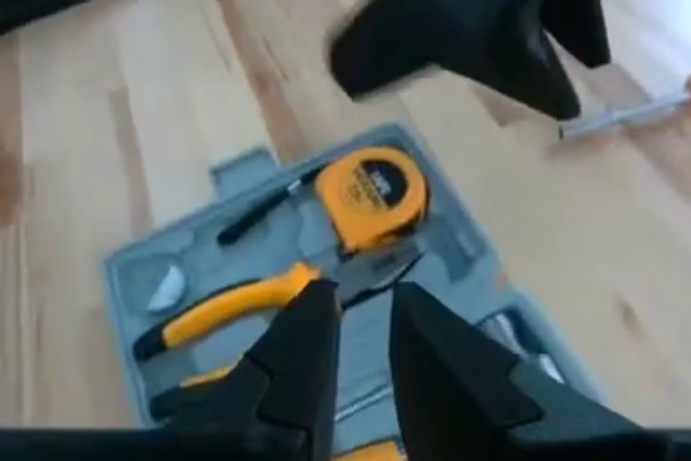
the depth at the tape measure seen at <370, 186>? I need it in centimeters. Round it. 34 cm.
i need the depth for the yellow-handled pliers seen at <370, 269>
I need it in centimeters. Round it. 32 cm.
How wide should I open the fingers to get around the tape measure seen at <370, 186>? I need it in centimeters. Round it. 6 cm.
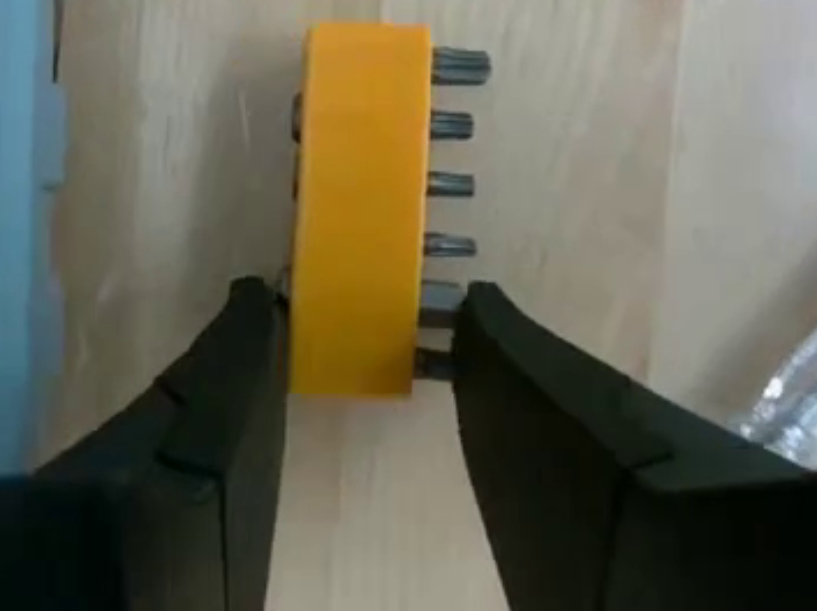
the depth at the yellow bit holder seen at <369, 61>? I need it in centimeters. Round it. 10 cm.
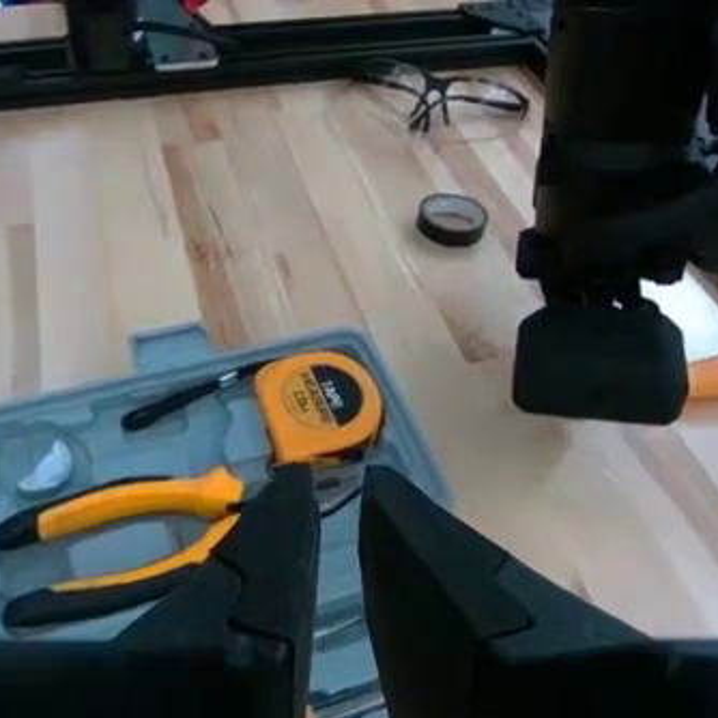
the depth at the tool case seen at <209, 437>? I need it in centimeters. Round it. 34 cm.
